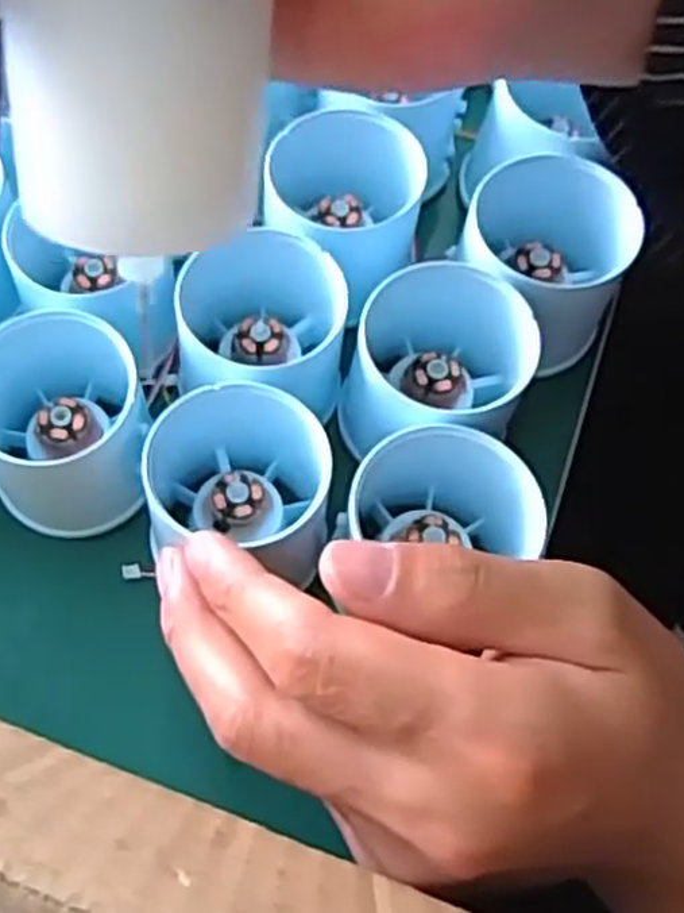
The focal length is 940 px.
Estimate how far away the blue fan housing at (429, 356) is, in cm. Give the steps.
Edge pixels: (351, 359), (539, 359)
Physical size ~ 5.8 cm
Size in pixels = 539 - 351 = 188 px
Distance = focal length * physical size / size in pixels = 940 * 5.8 / 188 = 29.0 cm
